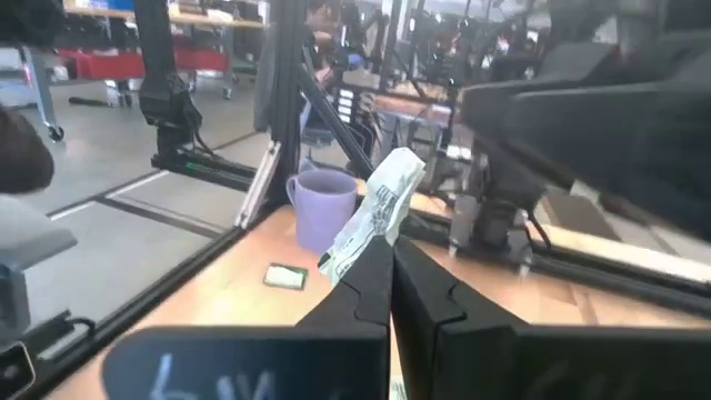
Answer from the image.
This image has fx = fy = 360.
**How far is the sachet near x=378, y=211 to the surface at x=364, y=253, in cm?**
Straight line: 3.9 centimeters.

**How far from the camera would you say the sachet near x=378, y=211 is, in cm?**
Looks like 12.8 centimeters.

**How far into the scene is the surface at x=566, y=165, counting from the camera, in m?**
About 0.102 meters.

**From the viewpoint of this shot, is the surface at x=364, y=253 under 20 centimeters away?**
yes

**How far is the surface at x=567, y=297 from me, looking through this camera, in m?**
Somewhere near 0.500 meters.

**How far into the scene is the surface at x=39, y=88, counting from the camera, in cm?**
Somewhere near 251.0 centimeters.

